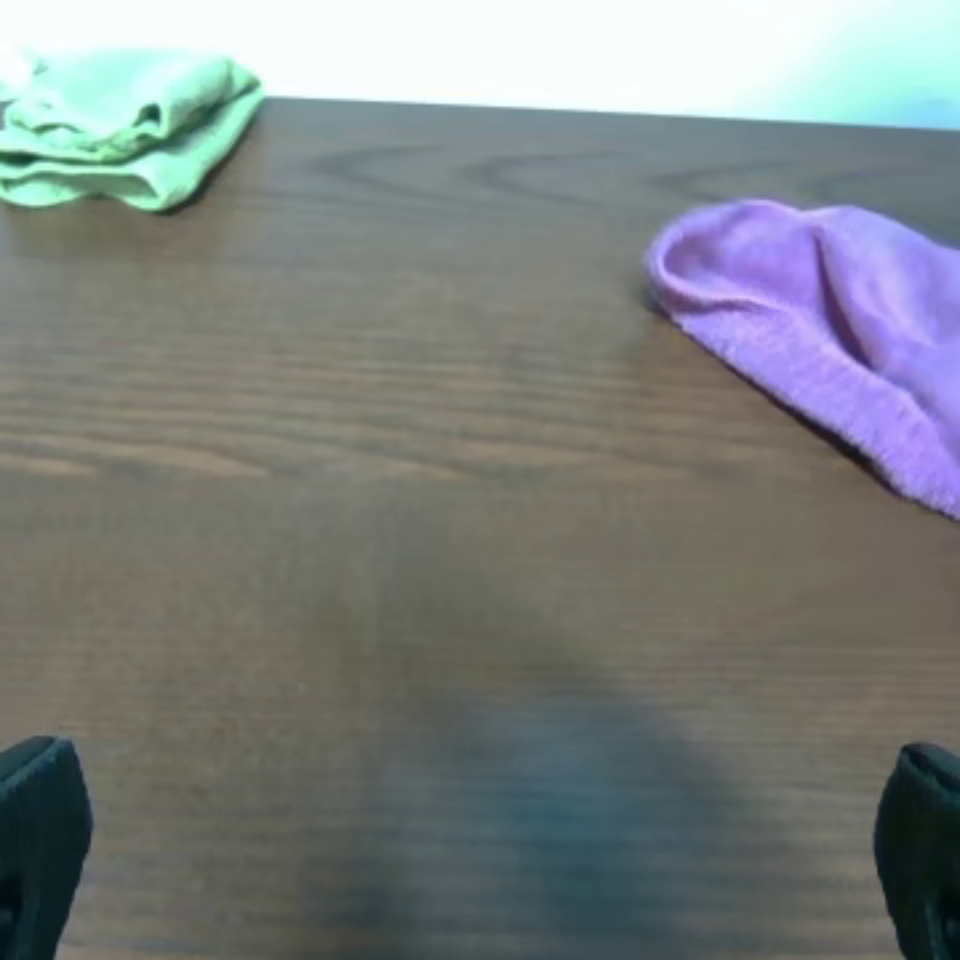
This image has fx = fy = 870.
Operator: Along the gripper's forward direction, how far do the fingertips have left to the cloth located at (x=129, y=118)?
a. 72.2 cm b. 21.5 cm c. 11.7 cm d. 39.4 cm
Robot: d. 39.4 cm
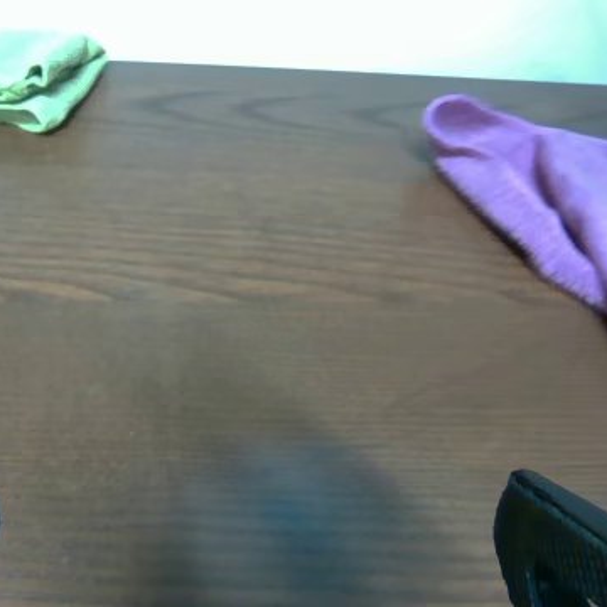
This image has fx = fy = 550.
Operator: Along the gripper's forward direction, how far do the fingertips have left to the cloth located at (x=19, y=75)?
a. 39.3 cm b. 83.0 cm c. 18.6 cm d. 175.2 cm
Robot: a. 39.3 cm
